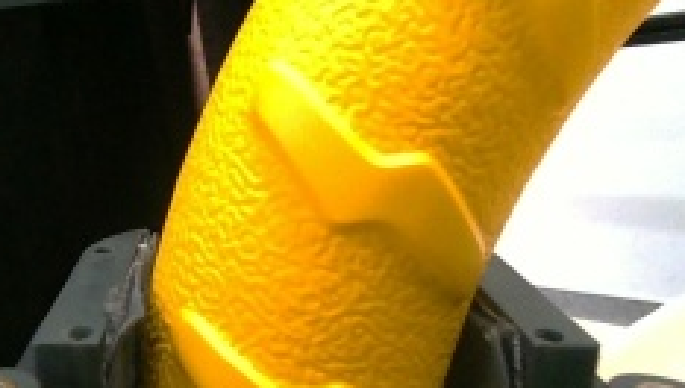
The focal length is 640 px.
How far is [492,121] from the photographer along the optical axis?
6.5 cm

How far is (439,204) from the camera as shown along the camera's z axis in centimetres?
6.6

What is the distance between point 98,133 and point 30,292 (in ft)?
1.087

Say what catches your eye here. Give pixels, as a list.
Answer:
- yellow ring (345,189)

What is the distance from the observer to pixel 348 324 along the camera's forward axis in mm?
68

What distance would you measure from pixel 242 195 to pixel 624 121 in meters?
1.776

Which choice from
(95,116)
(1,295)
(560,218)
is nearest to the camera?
(1,295)

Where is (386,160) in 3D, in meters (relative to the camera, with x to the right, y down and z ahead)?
(0.004, -0.003, 0.063)

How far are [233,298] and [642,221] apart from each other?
1.843 metres

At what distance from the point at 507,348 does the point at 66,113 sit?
3.938 ft

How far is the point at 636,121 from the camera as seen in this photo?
168.4 centimetres

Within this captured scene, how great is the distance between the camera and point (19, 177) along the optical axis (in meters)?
1.072

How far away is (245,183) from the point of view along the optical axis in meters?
0.066

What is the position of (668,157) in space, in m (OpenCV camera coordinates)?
(0.751, -0.080, 1.659)

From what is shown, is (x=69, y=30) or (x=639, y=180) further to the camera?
(x=639, y=180)

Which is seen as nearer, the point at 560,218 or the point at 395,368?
the point at 395,368

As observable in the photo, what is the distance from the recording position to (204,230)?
6.9 cm

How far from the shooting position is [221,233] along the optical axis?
68 mm
